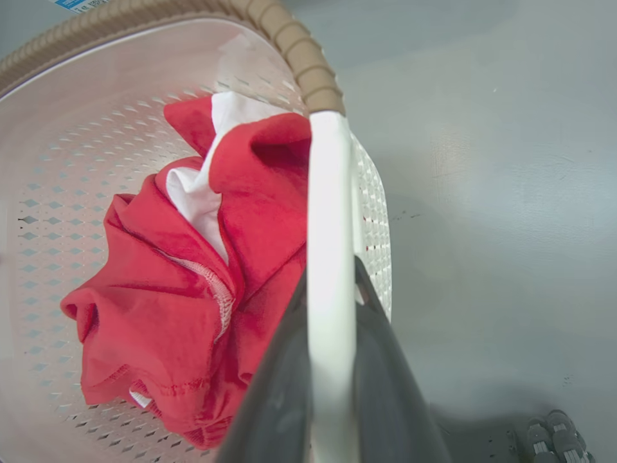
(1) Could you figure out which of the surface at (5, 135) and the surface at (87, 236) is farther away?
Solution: The surface at (87, 236)
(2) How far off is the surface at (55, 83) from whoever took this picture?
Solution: 21.0 cm
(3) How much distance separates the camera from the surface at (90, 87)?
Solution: 21.5 cm
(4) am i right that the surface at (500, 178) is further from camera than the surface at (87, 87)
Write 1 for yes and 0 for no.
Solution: 1
